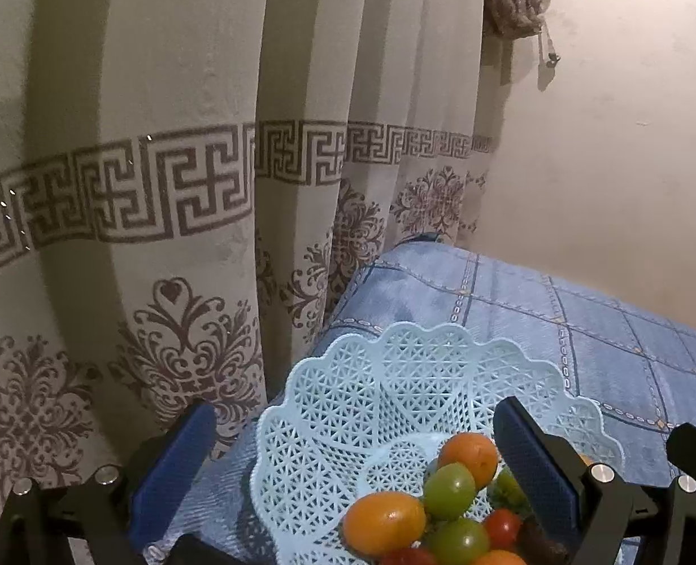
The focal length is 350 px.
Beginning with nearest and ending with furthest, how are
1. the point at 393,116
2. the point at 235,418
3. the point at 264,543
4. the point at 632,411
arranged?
the point at 264,543
the point at 235,418
the point at 632,411
the point at 393,116

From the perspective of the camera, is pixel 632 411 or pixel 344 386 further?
pixel 632 411

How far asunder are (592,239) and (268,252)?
1.102 metres

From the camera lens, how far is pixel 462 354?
0.243 metres

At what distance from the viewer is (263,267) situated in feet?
0.950

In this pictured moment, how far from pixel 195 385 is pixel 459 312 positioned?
27.6 centimetres

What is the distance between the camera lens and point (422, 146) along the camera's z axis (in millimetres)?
559

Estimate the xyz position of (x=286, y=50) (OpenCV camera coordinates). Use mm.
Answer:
(-45, -171, 212)

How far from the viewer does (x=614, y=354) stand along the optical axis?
1.027 feet

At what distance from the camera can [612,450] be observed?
0.151 metres

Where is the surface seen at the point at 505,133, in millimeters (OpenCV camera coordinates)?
(503, -488, 966)

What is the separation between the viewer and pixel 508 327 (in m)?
0.341

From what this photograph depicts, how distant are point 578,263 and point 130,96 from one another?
123.7 cm

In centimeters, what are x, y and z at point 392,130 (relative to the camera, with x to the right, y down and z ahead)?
(5.2, -18.2, 38.6)

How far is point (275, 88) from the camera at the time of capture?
226 millimetres

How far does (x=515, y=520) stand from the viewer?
0.140m

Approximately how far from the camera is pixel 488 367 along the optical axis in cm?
23.7

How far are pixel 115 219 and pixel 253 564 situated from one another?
187mm

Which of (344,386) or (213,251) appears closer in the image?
(213,251)

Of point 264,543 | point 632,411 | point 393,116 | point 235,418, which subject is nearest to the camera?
point 264,543

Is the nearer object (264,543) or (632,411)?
(264,543)

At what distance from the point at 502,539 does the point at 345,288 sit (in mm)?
357

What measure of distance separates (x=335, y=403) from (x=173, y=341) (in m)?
0.106
